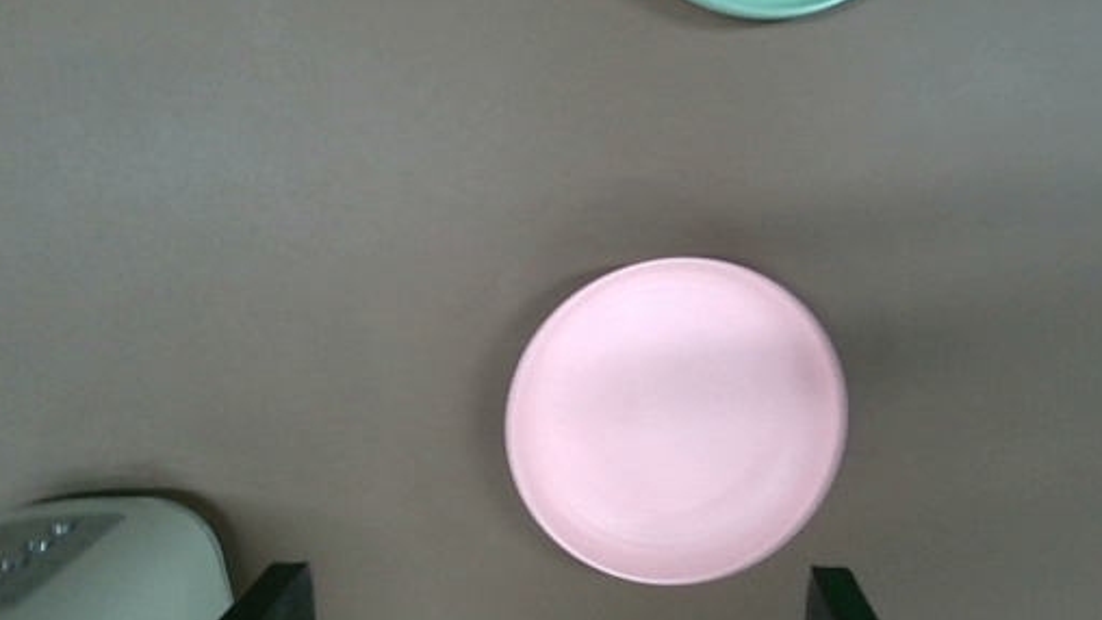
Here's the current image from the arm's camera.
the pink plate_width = 202 mm
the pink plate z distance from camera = 515 mm
